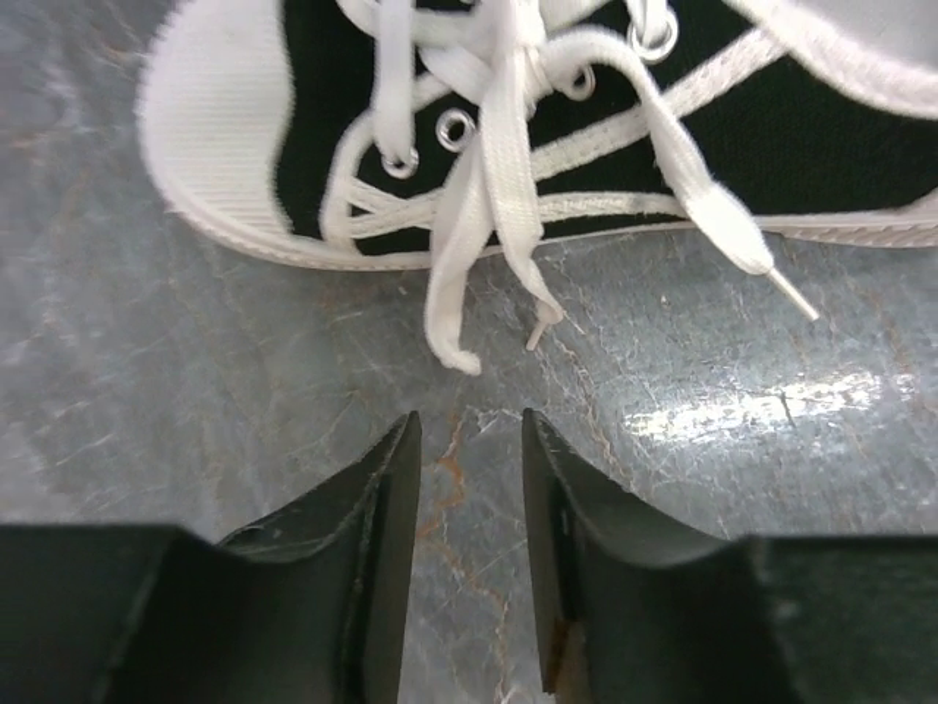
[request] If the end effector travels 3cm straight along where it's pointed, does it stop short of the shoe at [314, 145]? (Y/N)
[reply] Y
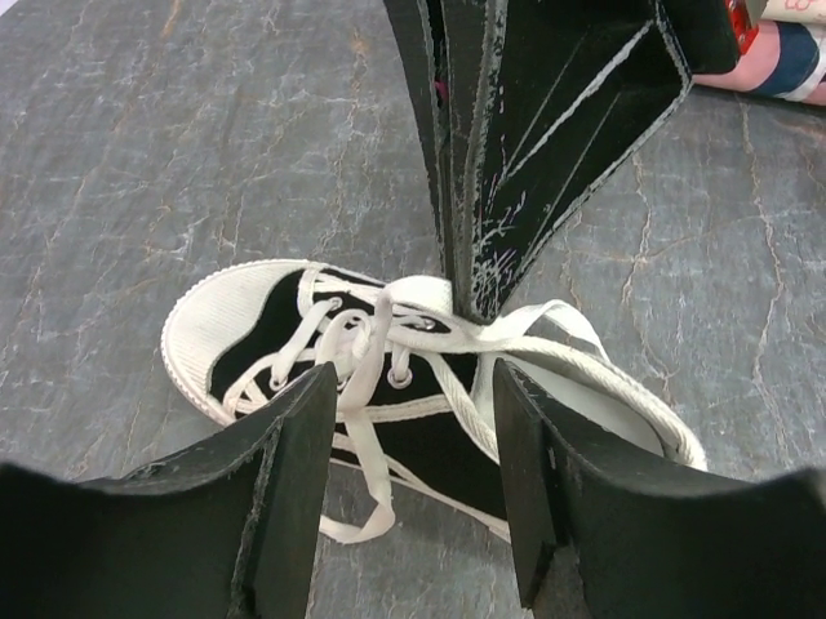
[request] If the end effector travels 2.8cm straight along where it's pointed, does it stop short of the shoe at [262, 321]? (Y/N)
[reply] Y
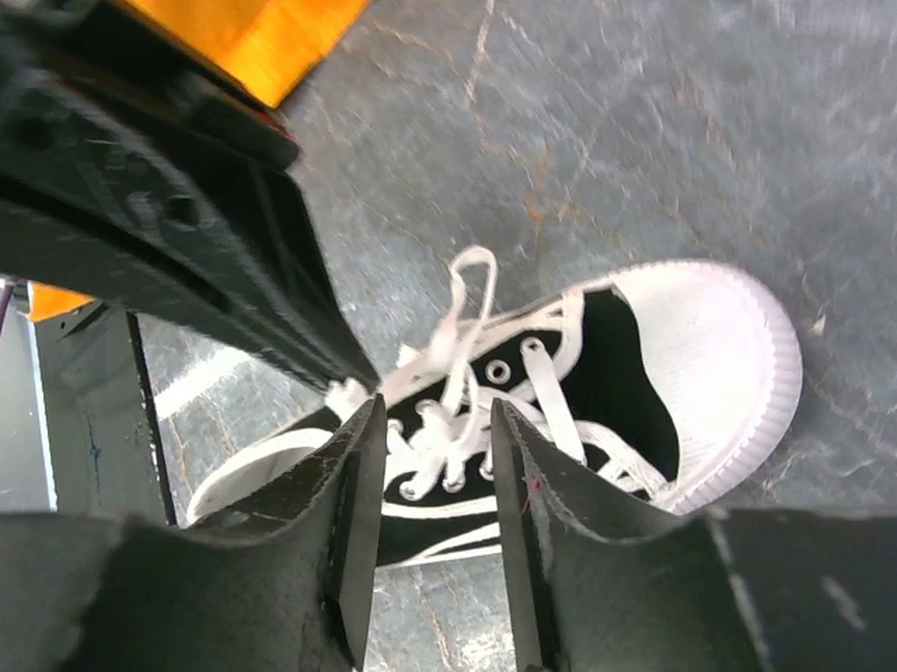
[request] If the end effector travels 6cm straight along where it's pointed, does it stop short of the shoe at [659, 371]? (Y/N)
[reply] N
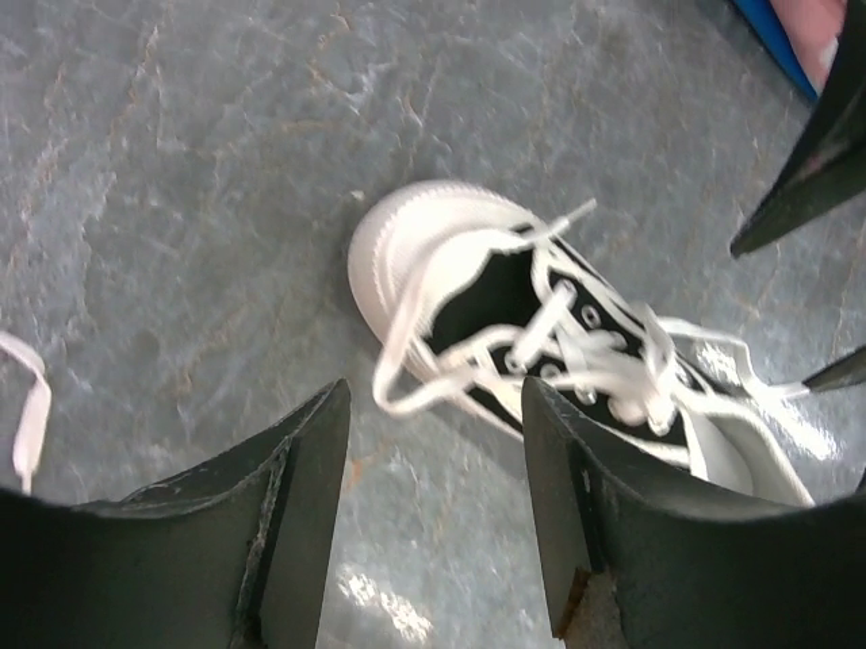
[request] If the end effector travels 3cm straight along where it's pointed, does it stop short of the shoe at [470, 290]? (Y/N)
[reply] Y
